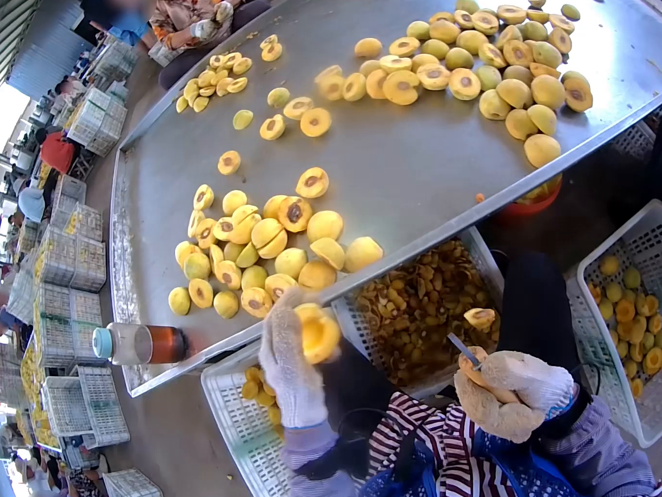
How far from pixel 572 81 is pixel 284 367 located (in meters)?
0.71

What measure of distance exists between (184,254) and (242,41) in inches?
33.88

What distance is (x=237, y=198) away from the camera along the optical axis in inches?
26.31

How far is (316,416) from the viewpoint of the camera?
1.003ft

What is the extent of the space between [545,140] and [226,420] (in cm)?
103.7

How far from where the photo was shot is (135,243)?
881 mm

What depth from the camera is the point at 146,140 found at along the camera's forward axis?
40.39 inches

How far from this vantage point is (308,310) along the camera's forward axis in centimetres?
33.5

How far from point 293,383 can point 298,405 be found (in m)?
0.03

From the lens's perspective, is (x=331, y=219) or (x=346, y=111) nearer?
(x=331, y=219)

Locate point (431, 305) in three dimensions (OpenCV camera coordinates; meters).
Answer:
(0.260, 0.149, 0.736)

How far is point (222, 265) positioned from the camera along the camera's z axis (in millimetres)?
599

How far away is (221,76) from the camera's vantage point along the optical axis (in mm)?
847

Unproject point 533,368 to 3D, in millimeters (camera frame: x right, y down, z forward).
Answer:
(161, 96, 186)

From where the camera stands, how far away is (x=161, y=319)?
737mm

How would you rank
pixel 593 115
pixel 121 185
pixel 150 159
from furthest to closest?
pixel 121 185 → pixel 150 159 → pixel 593 115

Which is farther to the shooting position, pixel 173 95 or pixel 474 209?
pixel 173 95

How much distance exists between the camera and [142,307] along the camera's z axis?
809 millimetres

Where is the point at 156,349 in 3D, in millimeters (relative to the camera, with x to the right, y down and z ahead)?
(-471, 265, 667)

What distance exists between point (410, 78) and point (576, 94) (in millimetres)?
349

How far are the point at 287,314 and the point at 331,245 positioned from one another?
0.22 meters

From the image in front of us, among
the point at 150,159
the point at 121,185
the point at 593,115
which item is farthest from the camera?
the point at 121,185
